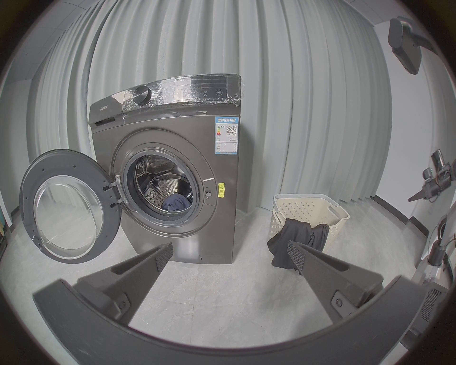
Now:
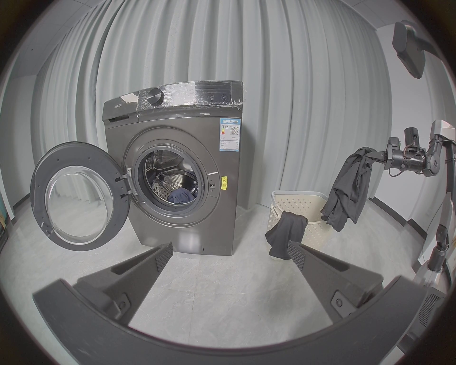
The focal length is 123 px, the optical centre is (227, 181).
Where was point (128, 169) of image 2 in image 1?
[117, 176]
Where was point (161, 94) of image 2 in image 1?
[148, 92]
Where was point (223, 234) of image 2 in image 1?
[222, 243]
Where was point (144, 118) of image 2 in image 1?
[131, 120]
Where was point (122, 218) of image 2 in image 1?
[114, 228]
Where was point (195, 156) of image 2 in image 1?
[188, 161]
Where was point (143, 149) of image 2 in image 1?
[131, 154]
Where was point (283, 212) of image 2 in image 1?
[287, 220]
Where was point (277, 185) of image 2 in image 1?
[278, 187]
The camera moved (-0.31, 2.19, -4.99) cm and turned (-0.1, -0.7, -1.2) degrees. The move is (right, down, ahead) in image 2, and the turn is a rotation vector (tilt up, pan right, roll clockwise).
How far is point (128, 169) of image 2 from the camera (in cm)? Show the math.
Same point in image 1: (117, 176)
Lens distortion: too large to triangulate
Depth by eye ≈ 45.0 cm
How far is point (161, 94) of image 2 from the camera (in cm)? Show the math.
Same point in image 1: (148, 92)
Lens distortion: too large to triangulate
Depth by eye ≈ 32.0 cm
